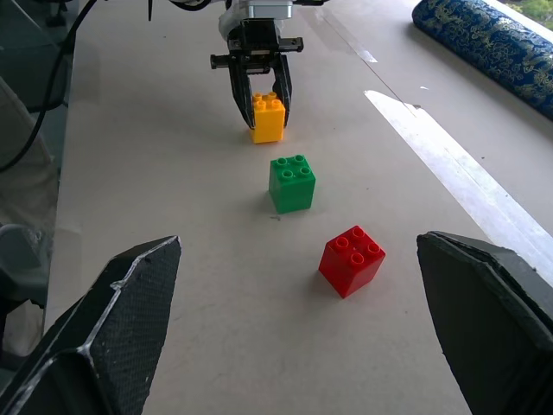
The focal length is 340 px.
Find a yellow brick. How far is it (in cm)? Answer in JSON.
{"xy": [270, 110], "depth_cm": 32.8}
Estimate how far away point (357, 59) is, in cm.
49.3
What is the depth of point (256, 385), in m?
0.21
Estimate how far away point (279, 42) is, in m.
0.33
